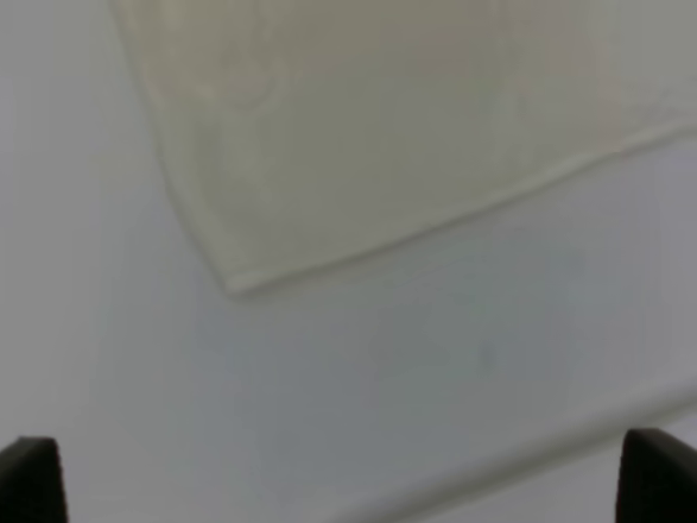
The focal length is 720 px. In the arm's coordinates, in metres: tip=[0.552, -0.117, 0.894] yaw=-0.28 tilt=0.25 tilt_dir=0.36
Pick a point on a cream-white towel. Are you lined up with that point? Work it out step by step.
Cream-white towel: pixel (329, 130)
Going straight down, the gripper lands at: (230, 268)
Offset right in the picture ≈ 0.035 m
Offset up in the picture ≈ 0.050 m
Picture right, in the arm's axes = (cos(yaw), sin(yaw)) = (cos(-0.28), sin(-0.28)) = (0.961, -0.276)
Picture up, in the arm's axes = (-sin(yaw), cos(yaw)) = (0.276, 0.961)
Move = offset right × picture right + offset up × picture up = 0.035 × (0.961, -0.276) + 0.050 × (0.276, 0.961) = (0.047, 0.038) m
New position = tip + move = (0.552, -0.117) + (0.047, 0.038) = (0.599, -0.079) m
Length of the move = √(0.047² + 0.038²) = 0.060 m
Lined up (within 0.02 m)? 0.060 ≥ 0.02, so no
